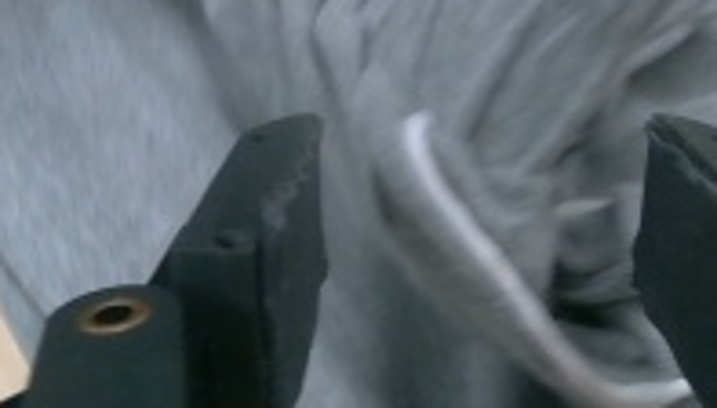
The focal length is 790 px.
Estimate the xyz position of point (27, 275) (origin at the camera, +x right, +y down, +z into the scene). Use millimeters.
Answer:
(-79, 16, 197)

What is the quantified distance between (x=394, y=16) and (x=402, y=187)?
2.36 inches

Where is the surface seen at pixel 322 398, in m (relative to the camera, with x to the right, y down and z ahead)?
(-0.007, 0.039, 0.167)

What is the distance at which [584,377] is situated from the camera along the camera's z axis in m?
0.143

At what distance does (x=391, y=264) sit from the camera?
177mm

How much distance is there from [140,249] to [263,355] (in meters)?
0.132

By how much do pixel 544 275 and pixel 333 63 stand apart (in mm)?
77

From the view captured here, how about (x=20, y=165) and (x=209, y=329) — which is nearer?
(x=209, y=329)

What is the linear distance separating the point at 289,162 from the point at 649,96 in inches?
5.29

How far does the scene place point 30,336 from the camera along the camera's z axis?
19.0cm

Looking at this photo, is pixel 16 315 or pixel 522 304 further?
pixel 16 315

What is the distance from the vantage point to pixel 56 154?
0.709 ft

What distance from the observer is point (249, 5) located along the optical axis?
8.61 inches

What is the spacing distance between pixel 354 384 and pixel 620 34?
10.6 cm

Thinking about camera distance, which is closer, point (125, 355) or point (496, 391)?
point (125, 355)

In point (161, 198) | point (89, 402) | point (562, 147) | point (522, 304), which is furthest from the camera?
point (161, 198)

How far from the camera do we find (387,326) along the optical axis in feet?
0.566

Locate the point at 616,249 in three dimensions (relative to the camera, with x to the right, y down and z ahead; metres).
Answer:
(0.056, 0.010, 0.170)

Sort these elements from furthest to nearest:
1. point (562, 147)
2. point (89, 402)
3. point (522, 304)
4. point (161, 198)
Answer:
point (161, 198), point (562, 147), point (522, 304), point (89, 402)

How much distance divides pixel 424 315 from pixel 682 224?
0.290 feet

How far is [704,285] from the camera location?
82 millimetres

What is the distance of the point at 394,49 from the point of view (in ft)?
0.665

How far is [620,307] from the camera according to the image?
6.57 inches
